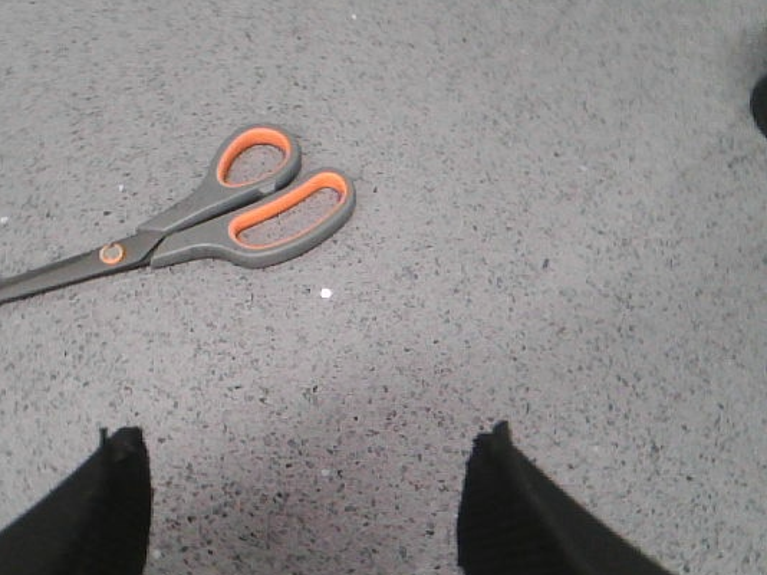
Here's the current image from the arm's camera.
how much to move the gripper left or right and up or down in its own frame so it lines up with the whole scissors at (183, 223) Left by 5.7 cm / down by 2.1 cm.
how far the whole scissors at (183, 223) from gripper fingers Approximately 23.5 cm.
